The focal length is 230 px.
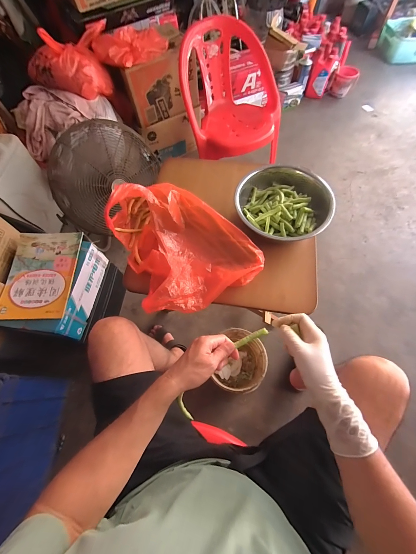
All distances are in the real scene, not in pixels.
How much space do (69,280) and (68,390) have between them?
19.89 inches

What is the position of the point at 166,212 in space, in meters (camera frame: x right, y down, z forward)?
(-0.097, -0.150, 0.536)

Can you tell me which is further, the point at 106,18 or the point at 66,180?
the point at 106,18

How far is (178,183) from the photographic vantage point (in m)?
0.70

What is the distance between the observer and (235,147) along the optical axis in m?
1.13

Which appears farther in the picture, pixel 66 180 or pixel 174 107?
pixel 174 107

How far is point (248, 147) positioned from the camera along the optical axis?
1142 millimetres

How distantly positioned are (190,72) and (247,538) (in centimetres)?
158.9

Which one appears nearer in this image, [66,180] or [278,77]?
[66,180]

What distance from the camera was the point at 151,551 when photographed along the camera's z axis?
7.79 inches

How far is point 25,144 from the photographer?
1.00 metres

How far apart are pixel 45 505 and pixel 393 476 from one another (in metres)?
0.45

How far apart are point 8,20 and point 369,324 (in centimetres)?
207.5

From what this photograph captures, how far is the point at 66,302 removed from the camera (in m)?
0.70

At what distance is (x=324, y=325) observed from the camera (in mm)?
937

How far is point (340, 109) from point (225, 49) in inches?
44.01

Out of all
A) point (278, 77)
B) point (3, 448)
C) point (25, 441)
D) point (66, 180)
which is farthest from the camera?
point (278, 77)

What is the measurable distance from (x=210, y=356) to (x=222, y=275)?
0.18 meters

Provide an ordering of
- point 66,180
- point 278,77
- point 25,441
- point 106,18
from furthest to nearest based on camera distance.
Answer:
point 278,77
point 106,18
point 66,180
point 25,441

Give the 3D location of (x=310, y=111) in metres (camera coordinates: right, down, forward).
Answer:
(0.747, -1.217, 1.685)

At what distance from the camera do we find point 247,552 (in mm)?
222

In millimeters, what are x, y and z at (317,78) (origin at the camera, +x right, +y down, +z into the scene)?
(790, -1430, 1654)

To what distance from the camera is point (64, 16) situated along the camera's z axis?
4.020ft
